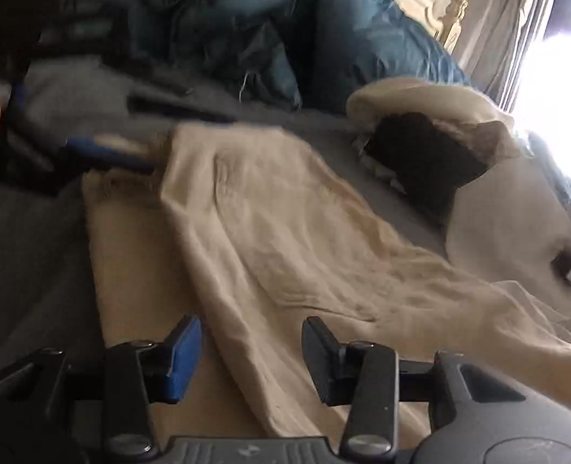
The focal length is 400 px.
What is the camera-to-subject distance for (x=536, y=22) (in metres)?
1.719

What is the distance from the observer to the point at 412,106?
1.746ft

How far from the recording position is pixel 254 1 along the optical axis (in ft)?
2.052

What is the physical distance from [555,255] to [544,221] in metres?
0.041

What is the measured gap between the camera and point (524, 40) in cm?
178.7

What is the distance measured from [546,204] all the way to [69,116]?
1.683ft

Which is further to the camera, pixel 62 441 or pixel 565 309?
pixel 565 309

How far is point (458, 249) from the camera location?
0.402 m

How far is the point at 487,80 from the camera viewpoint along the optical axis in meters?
1.922

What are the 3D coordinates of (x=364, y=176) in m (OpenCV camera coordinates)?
(0.099, -0.069, 0.492)

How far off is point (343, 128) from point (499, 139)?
270 mm

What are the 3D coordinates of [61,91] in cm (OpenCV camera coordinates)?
(-24.0, -15.6, 37.2)

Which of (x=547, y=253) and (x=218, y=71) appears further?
(x=218, y=71)

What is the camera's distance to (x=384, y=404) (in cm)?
7.0

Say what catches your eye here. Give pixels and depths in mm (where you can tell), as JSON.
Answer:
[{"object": "trousers", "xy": [296, 232]}, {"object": "blue duvet", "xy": [269, 4], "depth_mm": 650}]

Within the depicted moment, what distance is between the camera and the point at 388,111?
21.90 inches

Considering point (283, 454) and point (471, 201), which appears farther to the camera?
point (471, 201)

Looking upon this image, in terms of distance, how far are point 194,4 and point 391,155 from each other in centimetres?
42.2
